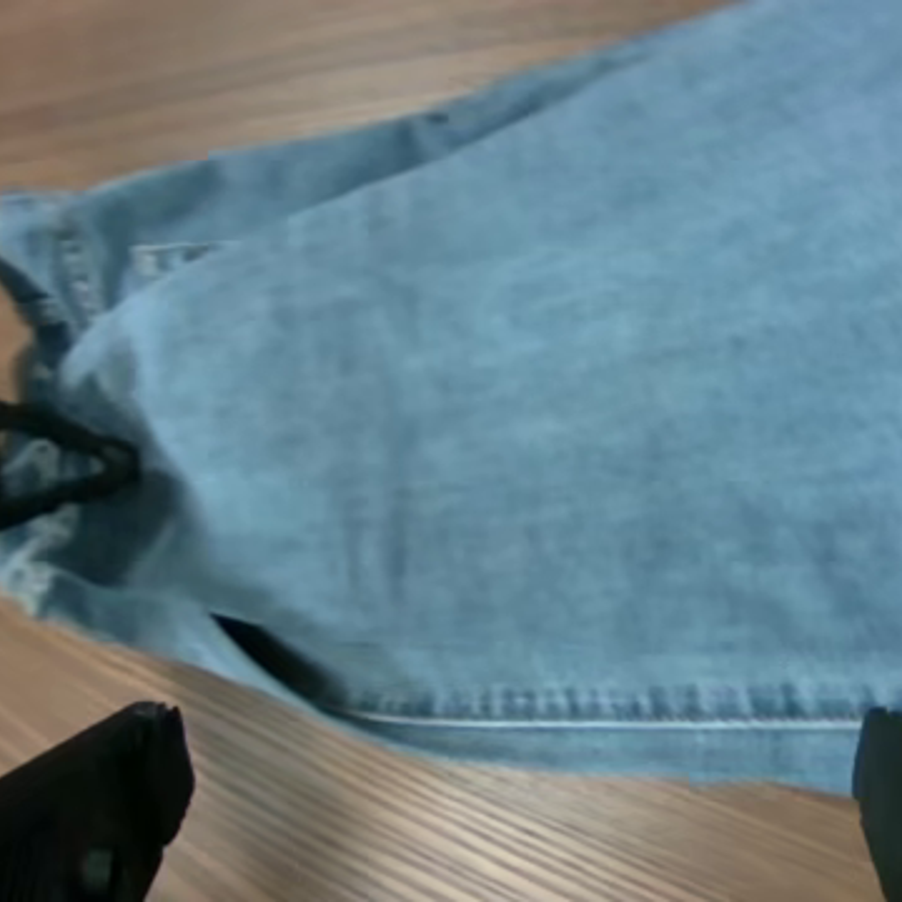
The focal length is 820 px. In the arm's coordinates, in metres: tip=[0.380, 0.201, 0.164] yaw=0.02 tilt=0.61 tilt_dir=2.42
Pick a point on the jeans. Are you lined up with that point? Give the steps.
Jeans: at (692, 387)
Spot straight below the gripper: (777, 553)
Offset right in the picture ≈ -0.026 m
Offset up in the picture ≈ 0.049 m
Picture right, in the arm's axes = (cos(yaw), sin(yaw)) = (cos(0.02), sin(0.02)) = (1.000, 0.020)
Picture up, in the arm's axes = (-sin(yaw), cos(yaw)) = (-0.020, 1.000)
Move = offset right × picture right + offset up × picture up = -0.026 × (1.000, 0.020) + 0.049 × (-0.020, 1.000) = (-0.027, 0.048) m
Goal = tip + move = (0.380, 0.201) + (-0.027, 0.048) = (0.353, 0.249) m
Length of the move = √((-0.027)² + 0.048²) = 0.055 m
Lined up (within 0.02 m)? 0.055 ≥ 0.02, so no
